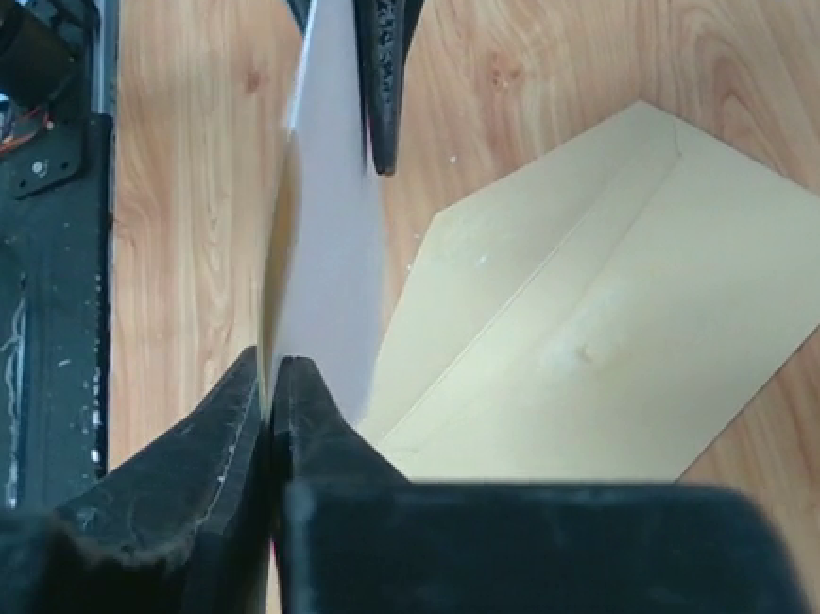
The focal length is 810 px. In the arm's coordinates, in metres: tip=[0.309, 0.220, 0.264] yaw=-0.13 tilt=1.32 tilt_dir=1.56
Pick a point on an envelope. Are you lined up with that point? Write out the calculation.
Envelope: pixel (632, 316)
Going straight down, the gripper lands at: (537, 522)
Error right in the picture ≈ 0.053 m
Error up in the picture ≈ 0.089 m
Picture right, in the arm's axes = (cos(yaw), sin(yaw)) = (cos(-0.13), sin(-0.13)) = (0.992, -0.130)
Picture up, in the arm's axes = (-sin(yaw), cos(yaw)) = (0.130, 0.992)
Move = error right × picture right + error up × picture up = 0.053 × (0.992, -0.130) + 0.089 × (0.130, 0.992) = (0.064, 0.081) m
New position = tip + move = (0.309, 0.220) + (0.064, 0.081) = (0.373, 0.301) m
Length of the move = √(0.064² + 0.081²) = 0.103 m
Lined up (within 0.02 m)? 0.103 ≥ 0.02, so no
